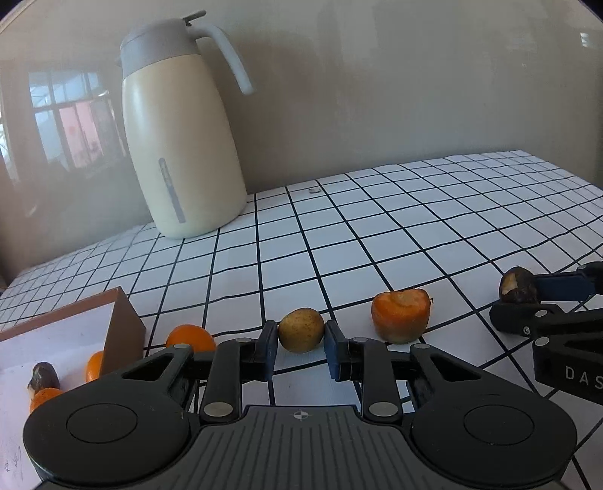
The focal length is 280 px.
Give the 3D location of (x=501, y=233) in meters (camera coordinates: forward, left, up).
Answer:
(0.228, -0.198, 0.027)

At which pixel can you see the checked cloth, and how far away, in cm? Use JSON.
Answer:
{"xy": [415, 210], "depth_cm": 29.1}

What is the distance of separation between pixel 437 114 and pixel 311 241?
14.04 inches

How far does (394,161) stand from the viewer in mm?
444

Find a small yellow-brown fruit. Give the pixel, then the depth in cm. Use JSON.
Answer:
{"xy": [302, 330], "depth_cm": 14.3}

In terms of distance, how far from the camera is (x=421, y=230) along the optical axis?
0.840 feet

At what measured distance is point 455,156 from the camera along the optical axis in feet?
1.42

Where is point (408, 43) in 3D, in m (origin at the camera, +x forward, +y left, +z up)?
(0.334, -0.176, 0.355)

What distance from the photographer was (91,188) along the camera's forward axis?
0.37 m

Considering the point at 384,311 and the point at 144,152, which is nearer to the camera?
the point at 384,311

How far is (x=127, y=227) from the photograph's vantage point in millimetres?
424

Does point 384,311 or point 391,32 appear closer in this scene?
point 384,311

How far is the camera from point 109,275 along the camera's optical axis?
292mm

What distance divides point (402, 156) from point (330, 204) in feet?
0.68

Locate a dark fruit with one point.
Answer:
[42, 374]

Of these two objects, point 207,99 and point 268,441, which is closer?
point 268,441

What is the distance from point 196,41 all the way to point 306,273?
1.102ft

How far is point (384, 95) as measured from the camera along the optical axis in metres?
0.38

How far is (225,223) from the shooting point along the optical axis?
0.34 meters

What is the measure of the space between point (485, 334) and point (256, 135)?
38.3cm

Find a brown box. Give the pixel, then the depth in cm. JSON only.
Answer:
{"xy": [124, 328], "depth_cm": 16.4}
